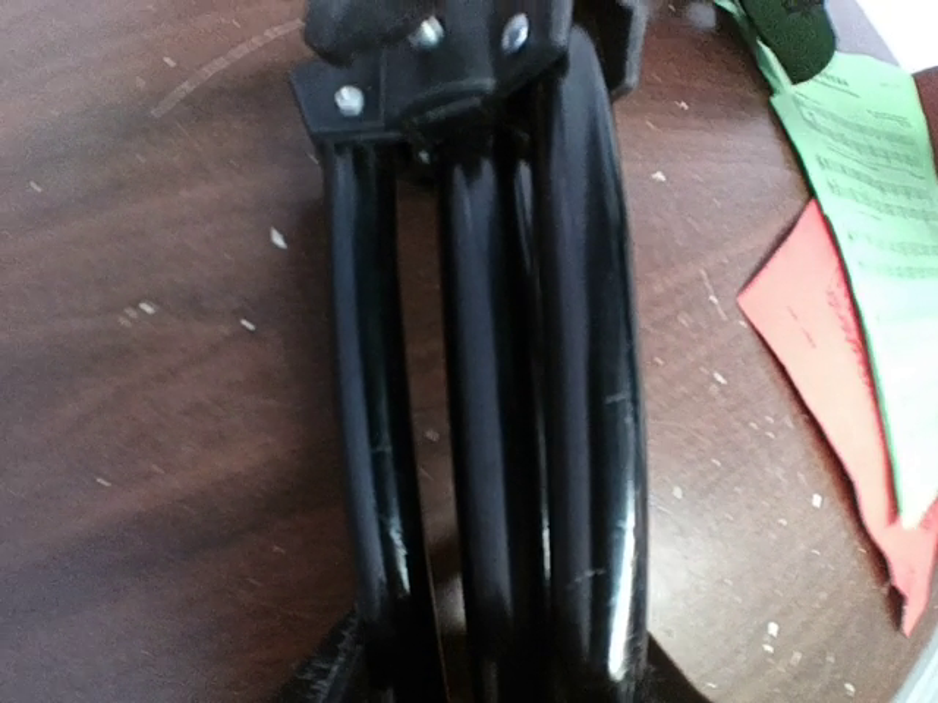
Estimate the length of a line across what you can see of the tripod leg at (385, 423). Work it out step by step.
Actual size ≈ 1.0 cm
Edges: (344, 428), (409, 421)
Apparent size = √((409 − 344)² + (428 − 421)²) = 65 px
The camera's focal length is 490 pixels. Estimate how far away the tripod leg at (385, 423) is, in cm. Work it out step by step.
Depth = focal length × actual size ÷ apparent size = 490 × 1.0 ÷ 65 = 7.5 cm
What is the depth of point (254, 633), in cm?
8.6
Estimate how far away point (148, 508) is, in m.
0.08
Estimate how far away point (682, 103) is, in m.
0.17
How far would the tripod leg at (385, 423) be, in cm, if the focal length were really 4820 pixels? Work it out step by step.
Depth = focal length × actual size ÷ apparent size = 4820 × 1.0 ÷ 65 = 74.2 cm
